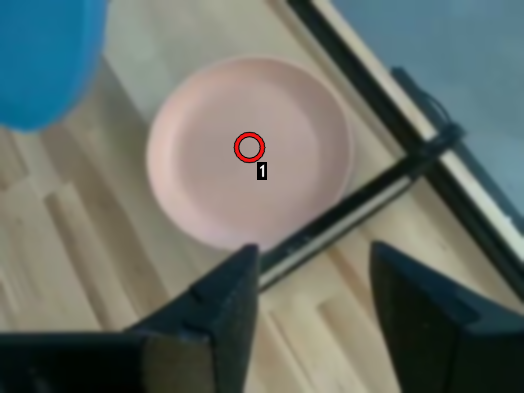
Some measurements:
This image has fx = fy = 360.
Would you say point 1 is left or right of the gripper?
left

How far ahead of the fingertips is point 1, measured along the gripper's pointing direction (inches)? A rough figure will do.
roughly 10 inches

